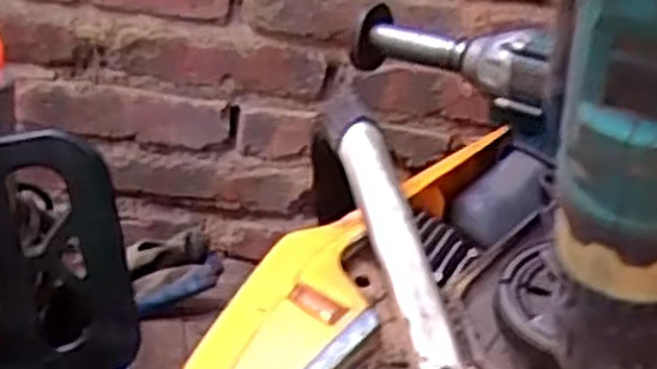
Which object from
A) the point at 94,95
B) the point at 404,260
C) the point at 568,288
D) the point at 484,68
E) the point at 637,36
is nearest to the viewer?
the point at 637,36

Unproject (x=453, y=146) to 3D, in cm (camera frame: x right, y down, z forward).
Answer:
(13.9, -4.2, 101.7)

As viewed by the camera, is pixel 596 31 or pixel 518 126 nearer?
pixel 596 31

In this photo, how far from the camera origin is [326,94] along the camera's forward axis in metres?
0.982

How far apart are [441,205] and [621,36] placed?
10.58 inches

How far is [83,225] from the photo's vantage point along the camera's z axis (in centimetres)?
51.1

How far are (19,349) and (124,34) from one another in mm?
492

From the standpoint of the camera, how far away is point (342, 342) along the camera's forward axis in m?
0.377

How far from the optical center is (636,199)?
24.0cm

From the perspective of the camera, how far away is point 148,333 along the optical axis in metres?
0.651

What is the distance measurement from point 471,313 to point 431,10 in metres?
0.588

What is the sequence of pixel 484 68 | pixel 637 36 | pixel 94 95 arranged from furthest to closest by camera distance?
pixel 94 95
pixel 484 68
pixel 637 36

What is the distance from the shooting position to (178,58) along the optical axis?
0.939 metres

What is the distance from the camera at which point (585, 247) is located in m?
0.264

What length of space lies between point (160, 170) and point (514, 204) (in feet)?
1.828

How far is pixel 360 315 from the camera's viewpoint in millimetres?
385

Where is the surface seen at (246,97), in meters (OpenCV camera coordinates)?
(-0.088, -0.093, 0.962)

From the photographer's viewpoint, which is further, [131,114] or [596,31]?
[131,114]

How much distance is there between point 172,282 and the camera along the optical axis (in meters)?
0.691

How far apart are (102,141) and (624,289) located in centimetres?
75.9

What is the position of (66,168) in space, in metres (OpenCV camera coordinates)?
(-0.148, -0.009, 0.499)

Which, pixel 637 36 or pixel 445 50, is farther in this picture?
pixel 445 50

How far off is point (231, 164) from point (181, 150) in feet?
0.187
